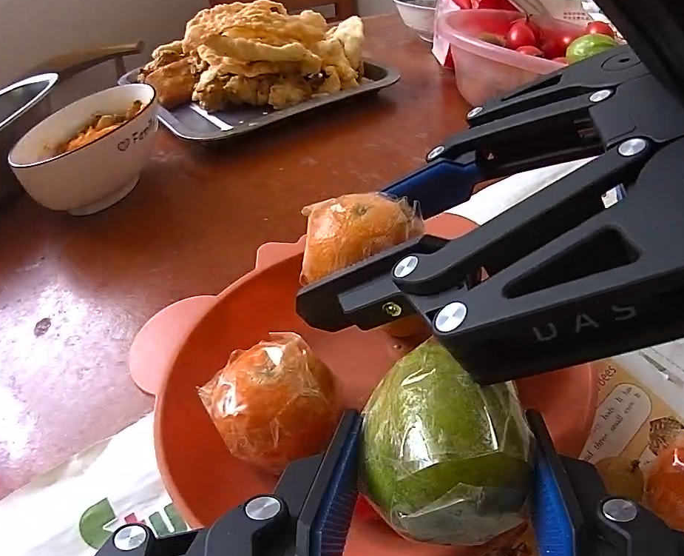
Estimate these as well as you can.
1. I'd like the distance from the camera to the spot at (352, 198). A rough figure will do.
15 centimetres
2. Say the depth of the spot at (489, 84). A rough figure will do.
32 centimetres
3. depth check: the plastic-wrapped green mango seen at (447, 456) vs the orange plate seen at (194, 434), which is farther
the orange plate
